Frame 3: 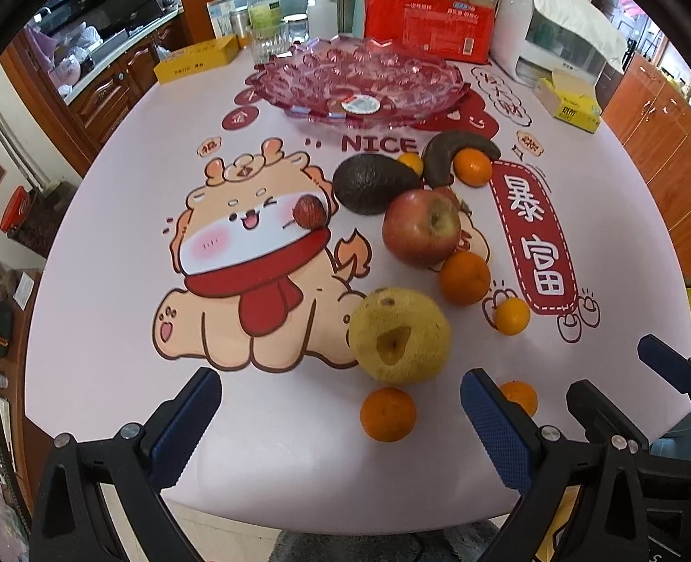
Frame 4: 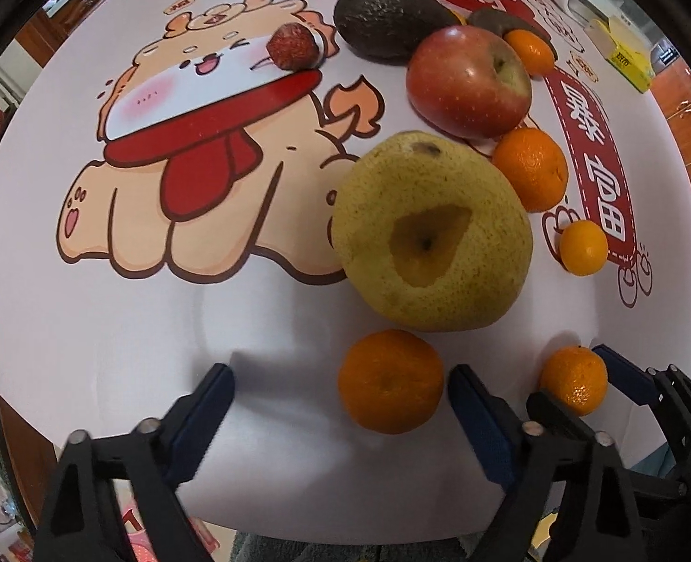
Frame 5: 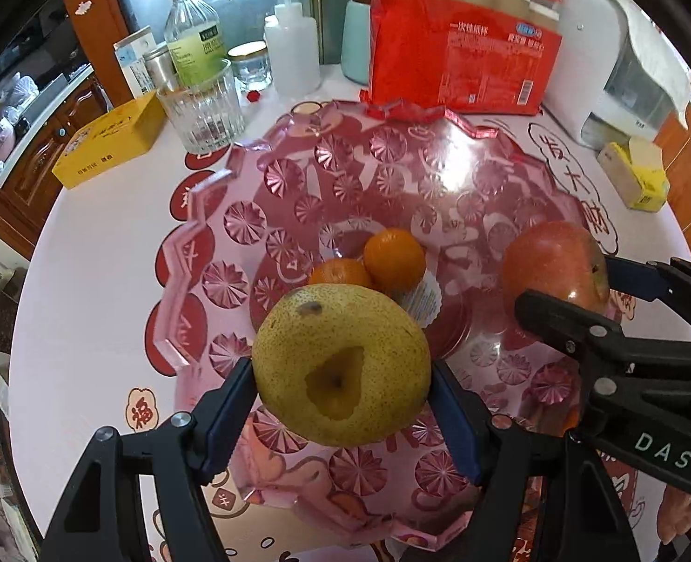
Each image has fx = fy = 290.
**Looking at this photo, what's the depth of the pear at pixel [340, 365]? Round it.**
The pear at pixel [340, 365] sits about 0.09 metres away.

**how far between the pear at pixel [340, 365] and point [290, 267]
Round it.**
0.11 metres or so.

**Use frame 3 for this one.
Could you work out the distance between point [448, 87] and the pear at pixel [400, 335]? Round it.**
Best guess: 0.33 metres.

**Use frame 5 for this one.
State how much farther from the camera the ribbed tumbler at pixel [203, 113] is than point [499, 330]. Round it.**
Depth difference is 0.05 metres.

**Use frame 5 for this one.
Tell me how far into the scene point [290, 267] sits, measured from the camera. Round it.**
That's 0.19 metres.

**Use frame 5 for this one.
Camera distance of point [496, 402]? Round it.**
About 0.15 metres from the camera.

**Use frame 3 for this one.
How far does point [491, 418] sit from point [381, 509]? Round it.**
I'd say 0.16 metres.

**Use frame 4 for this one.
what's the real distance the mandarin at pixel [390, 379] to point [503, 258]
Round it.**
Roughly 0.05 metres in a straight line.

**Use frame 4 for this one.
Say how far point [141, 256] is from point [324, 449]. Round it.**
Looks like 0.13 metres.

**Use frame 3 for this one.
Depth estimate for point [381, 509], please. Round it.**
About 0.17 metres from the camera.

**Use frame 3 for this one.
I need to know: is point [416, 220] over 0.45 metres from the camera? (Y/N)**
N

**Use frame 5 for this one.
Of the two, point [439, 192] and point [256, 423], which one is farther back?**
I think point [439, 192].

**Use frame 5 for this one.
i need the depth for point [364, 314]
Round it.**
Maybe 0.10 metres.

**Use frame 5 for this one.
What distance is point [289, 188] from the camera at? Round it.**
0.19 metres, roughly.

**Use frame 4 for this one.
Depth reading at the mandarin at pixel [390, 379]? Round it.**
Close to 0.09 metres.

